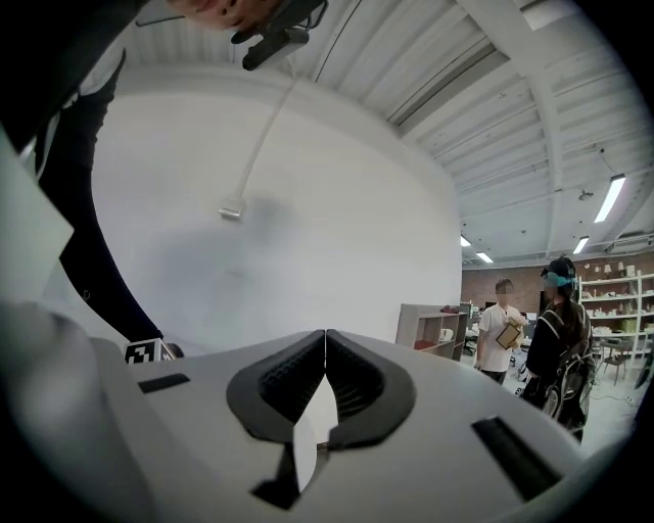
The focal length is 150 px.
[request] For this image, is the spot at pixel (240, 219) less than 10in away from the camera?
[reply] No
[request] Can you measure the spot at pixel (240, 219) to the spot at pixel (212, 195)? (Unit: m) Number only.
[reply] 0.164
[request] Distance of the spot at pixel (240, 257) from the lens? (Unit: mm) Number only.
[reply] 555
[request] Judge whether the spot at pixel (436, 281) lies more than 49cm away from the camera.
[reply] Yes
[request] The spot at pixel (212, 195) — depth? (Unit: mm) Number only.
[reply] 514
